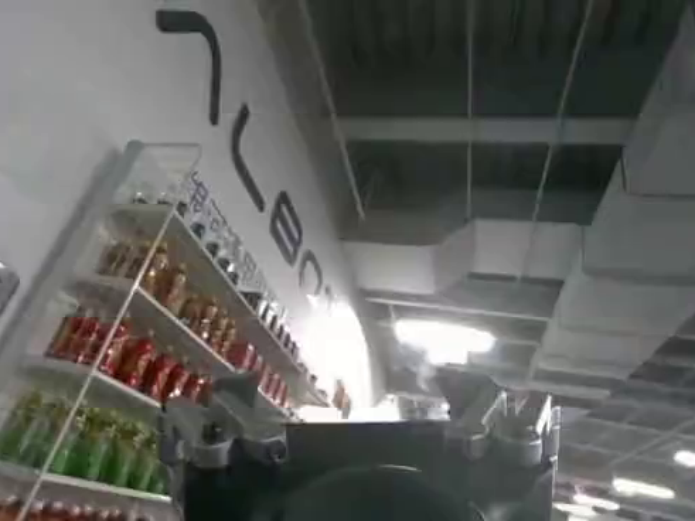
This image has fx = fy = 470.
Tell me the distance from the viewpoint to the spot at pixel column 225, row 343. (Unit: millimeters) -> roughly 2400 millimeters
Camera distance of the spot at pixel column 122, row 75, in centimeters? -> roughly 191.8 centimeters
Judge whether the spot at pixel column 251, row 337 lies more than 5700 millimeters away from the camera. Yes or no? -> no
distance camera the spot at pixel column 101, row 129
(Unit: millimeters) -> roughly 1824 millimeters
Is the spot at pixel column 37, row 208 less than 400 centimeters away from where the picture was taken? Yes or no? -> yes
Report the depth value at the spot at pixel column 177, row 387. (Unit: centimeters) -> roughly 199.9 centimeters
